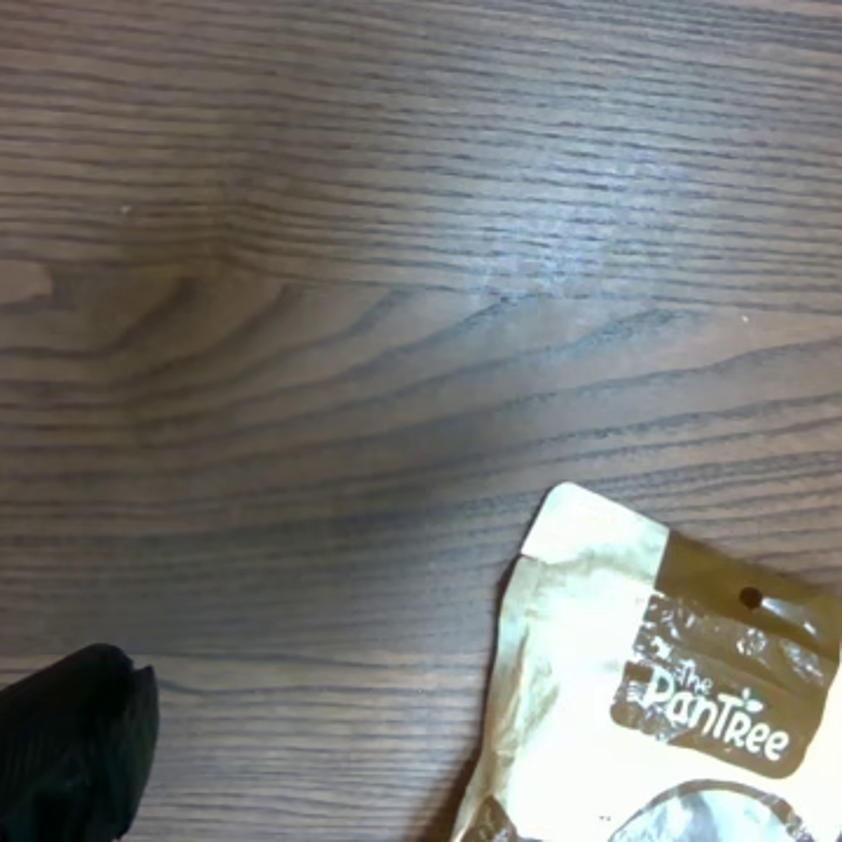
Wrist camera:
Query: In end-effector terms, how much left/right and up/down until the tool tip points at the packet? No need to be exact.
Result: 62 mm to the right, 115 mm down
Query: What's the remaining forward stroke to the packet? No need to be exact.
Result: 107 mm
